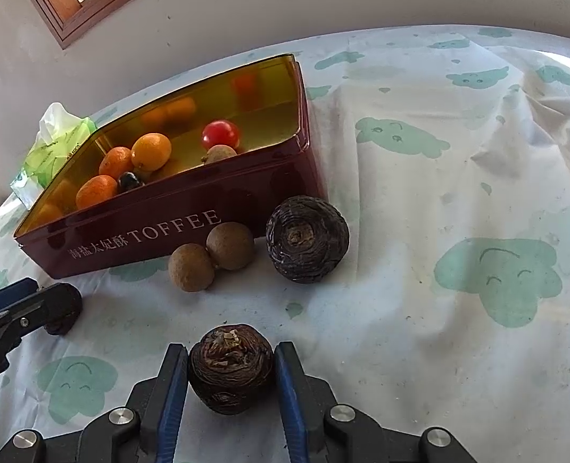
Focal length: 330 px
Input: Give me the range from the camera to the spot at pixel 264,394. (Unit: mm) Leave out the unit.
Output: 113
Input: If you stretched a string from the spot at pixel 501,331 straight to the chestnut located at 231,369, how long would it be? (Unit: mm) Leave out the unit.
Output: 106
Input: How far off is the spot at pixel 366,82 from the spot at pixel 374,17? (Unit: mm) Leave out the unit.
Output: 361
